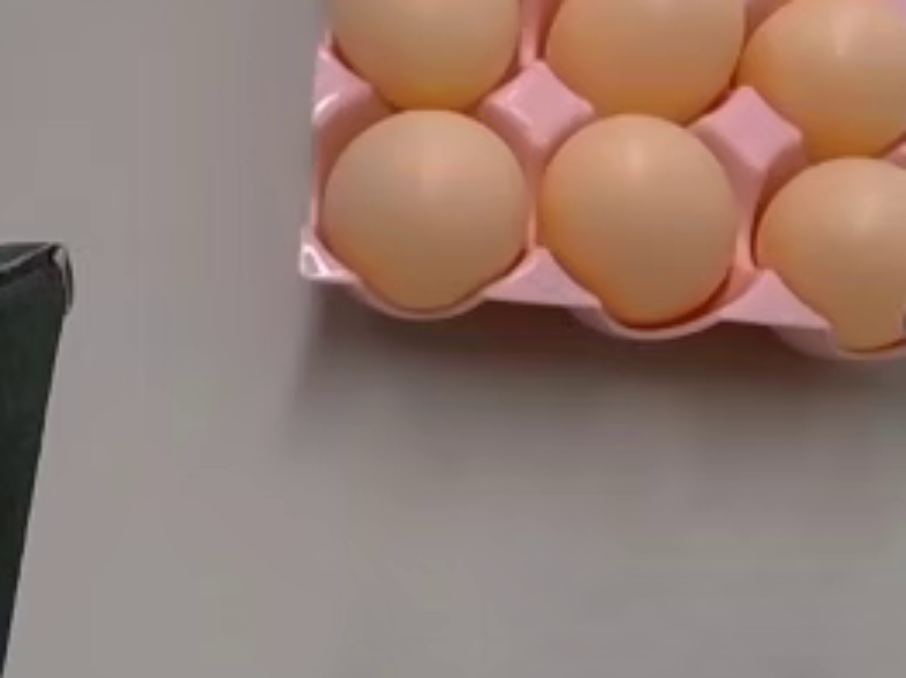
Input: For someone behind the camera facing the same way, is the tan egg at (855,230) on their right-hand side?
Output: yes
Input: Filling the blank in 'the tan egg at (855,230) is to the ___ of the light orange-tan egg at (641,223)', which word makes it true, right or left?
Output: right
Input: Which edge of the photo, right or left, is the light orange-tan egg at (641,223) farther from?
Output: left
